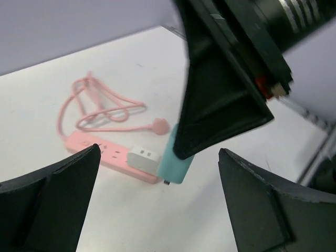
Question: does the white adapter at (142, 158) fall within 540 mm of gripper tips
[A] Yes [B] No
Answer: A

